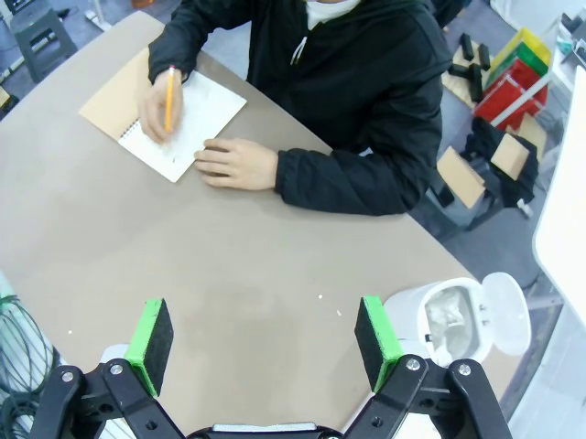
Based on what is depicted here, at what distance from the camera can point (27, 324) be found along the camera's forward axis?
540 mm

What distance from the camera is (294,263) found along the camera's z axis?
52.9 centimetres

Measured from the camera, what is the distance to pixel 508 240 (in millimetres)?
1659

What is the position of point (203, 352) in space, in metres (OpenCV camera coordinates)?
(-0.137, 0.192, 0.471)

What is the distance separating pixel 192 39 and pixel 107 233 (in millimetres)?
404

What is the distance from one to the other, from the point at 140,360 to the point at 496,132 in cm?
158.0

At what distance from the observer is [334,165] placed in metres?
0.521

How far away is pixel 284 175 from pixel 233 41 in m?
1.585

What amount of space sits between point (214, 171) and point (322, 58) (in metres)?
0.262

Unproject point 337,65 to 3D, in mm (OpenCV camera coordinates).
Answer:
(73, -272, 512)

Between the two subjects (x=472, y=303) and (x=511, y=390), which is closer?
(x=472, y=303)

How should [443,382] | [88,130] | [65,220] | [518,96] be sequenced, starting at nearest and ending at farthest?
[443,382] < [65,220] < [88,130] < [518,96]

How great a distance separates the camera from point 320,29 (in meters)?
0.479

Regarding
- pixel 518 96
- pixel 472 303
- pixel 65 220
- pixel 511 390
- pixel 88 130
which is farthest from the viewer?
pixel 518 96

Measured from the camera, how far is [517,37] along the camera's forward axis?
178.7cm

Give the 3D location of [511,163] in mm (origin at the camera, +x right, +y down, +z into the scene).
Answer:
(940, -275, 1206)

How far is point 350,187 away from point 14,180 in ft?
2.098

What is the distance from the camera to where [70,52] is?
4.895ft

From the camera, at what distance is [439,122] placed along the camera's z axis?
50.2cm

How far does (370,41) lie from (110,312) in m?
0.593

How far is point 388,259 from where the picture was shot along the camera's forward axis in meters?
0.557

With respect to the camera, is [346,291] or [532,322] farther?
[532,322]
